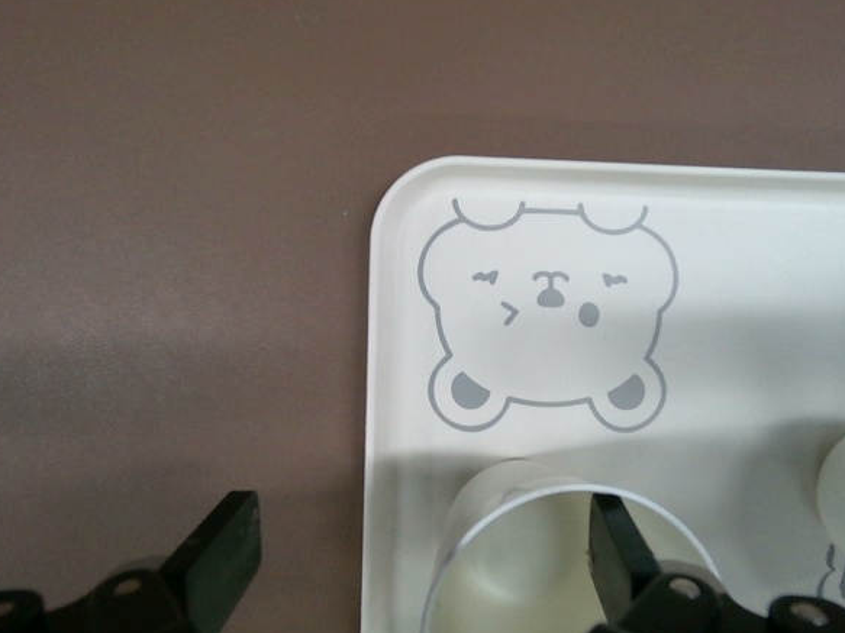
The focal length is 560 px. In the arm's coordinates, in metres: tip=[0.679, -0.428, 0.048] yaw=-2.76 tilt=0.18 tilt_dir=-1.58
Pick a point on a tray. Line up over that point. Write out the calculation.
Tray: at (744, 290)
Going straight down, the gripper lands at: (424, 485)
Offset right in the image ≈ 0.130 m
Offset up in the image ≈ 0.073 m
Image right, in the arm's axes = (cos(yaw), sin(yaw)) = (cos(-2.76), sin(-2.76)) = (-0.928, -0.372)
Image up, in the arm's axes = (-sin(yaw), cos(yaw)) = (0.372, -0.928)
Move = offset right · image right + offset up · image up = 0.130 · (-0.928, -0.372) + 0.073 · (0.372, -0.928) = (-0.093, -0.116) m
Goal = tip + move = (0.679, -0.428) + (-0.093, -0.116) = (0.586, -0.544) m
Length of the move = √((-0.093)² + (-0.116)²) = 0.149 m
Lined up before moving (within 0.02 m)? 0.149 ≥ 0.02, so no
